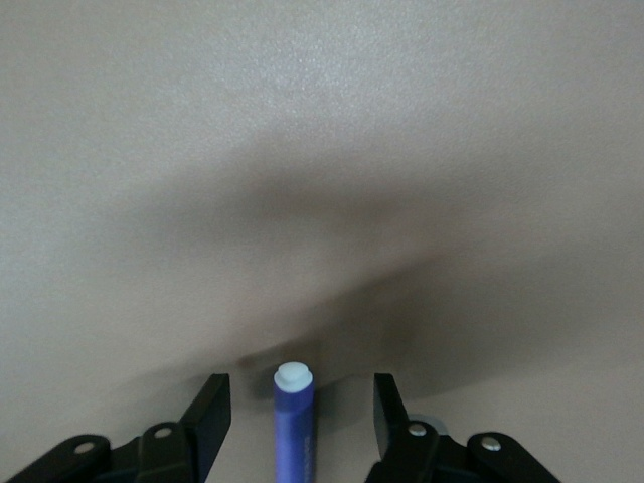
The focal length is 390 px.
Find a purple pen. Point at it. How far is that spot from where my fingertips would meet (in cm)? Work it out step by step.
Where the fingertips would meet: pixel (300, 393), depth: about 16.4 cm
Purple pen: pixel (294, 424), depth: about 14.5 cm
Ahead = object depth - fingertip depth = 14.5 - 16.4 = -1.9 cm
Right of the fingertips: about -0.1 cm
Down from the fingertips: about 0.4 cm
Straight-line distance = sqrt(ahead^2 + right^2 + down^2) = sqrt((-1.9)^2 + (-0.1)^2 + 0.4^2) = 1.9 cm
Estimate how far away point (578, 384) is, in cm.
15.3
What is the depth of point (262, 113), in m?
0.129
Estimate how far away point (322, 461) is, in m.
0.164
